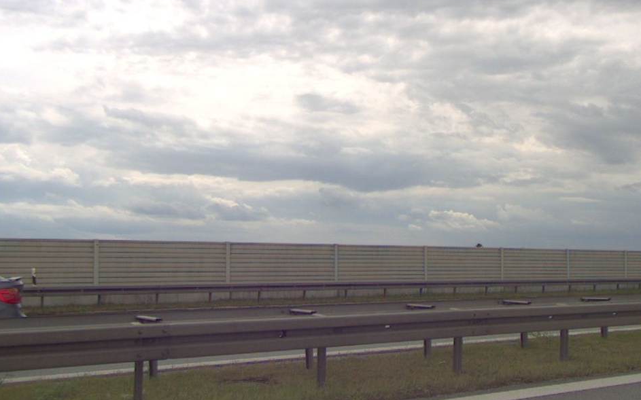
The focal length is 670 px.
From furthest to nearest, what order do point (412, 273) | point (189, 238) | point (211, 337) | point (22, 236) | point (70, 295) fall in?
point (412, 273), point (189, 238), point (22, 236), point (70, 295), point (211, 337)

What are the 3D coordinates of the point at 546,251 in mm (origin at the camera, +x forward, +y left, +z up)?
(35662, -11705, -2610)

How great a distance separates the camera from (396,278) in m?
28.0

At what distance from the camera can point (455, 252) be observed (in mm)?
32022

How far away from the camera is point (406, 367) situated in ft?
26.1

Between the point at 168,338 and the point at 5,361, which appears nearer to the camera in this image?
the point at 5,361

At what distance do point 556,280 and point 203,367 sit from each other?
31467 mm

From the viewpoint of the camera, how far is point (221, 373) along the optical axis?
756 centimetres

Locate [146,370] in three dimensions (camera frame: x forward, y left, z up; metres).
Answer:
(6.99, 1.87, -1.76)

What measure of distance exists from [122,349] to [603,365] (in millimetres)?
6087

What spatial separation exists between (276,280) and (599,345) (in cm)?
1583

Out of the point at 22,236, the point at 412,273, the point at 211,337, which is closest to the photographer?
the point at 211,337

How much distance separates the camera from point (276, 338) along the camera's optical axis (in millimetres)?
6365

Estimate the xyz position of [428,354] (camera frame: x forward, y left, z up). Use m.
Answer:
(9.15, -1.46, -2.03)

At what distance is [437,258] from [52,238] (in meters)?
17.3

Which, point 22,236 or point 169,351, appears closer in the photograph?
point 169,351

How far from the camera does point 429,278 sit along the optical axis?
29048 millimetres

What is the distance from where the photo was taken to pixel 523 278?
106ft

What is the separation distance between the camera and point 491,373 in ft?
25.1

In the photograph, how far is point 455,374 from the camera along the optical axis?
24.7 feet

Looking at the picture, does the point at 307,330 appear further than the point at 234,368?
No

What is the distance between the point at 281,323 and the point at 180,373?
5.89 ft

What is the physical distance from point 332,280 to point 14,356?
21.5 meters
